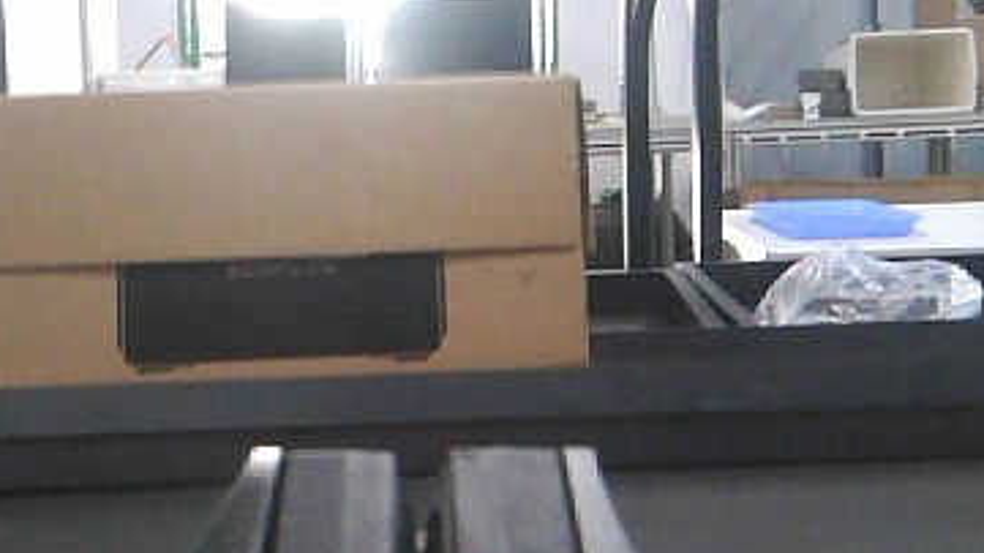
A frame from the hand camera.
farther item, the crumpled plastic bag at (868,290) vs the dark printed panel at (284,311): crumpled plastic bag
